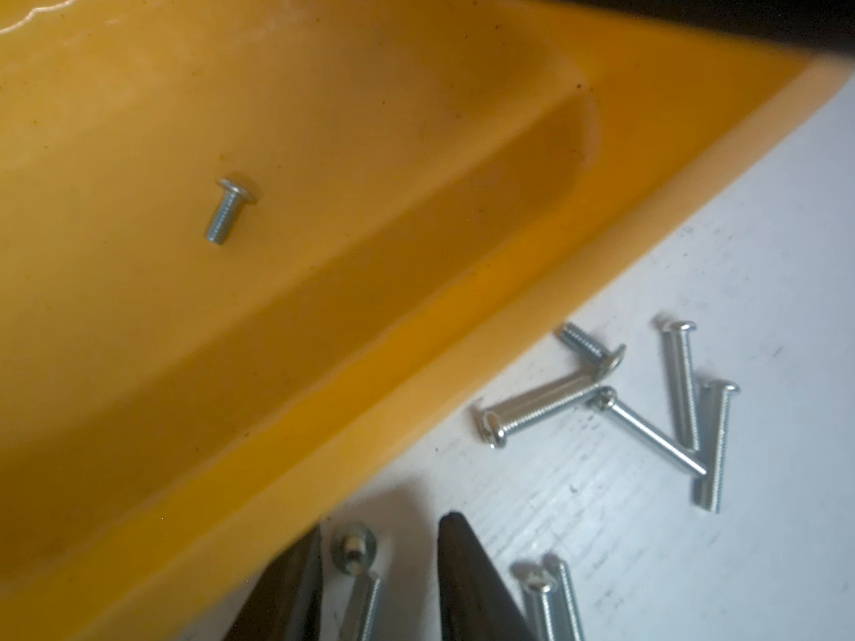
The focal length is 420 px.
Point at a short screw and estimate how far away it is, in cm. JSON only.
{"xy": [238, 195], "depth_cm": 11.4}
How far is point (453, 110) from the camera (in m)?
0.131
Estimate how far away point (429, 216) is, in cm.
12.1
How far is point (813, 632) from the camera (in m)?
0.104
